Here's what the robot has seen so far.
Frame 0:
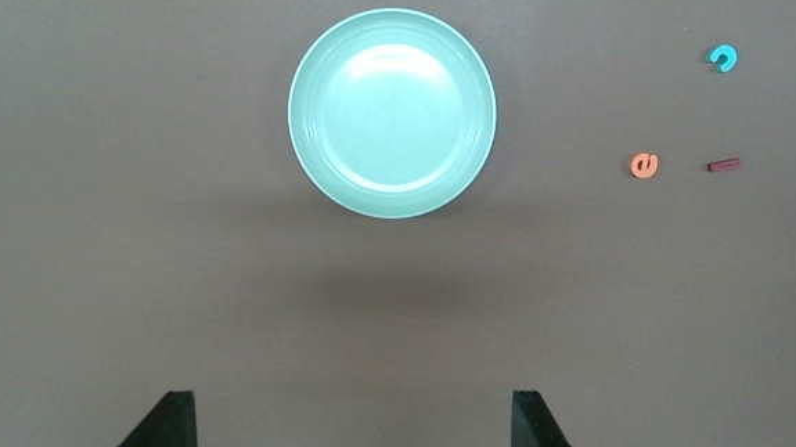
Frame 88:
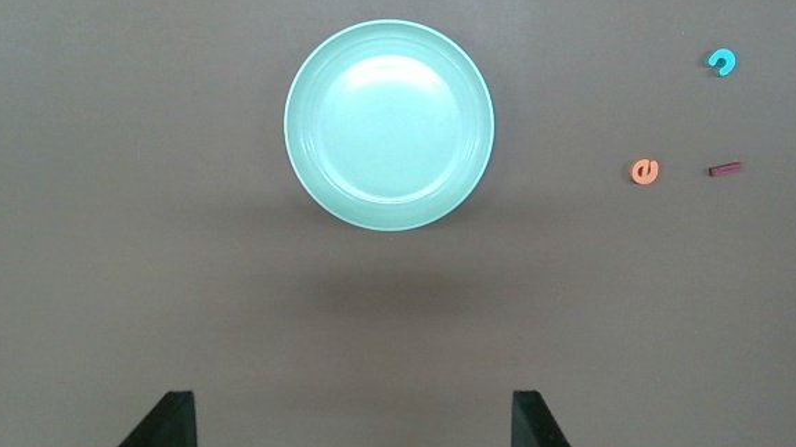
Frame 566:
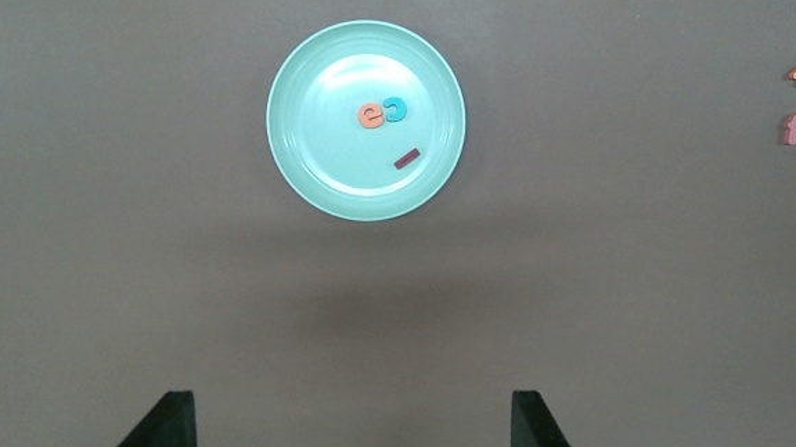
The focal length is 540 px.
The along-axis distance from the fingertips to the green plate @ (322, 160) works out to 40.2 centimeters.
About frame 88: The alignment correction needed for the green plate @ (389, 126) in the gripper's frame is 1.0 centimeters to the right and 10.1 centimeters up.
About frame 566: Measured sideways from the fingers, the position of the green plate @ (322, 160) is 6.0 centimeters to the left.
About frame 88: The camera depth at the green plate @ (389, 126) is 52.4 centimeters.
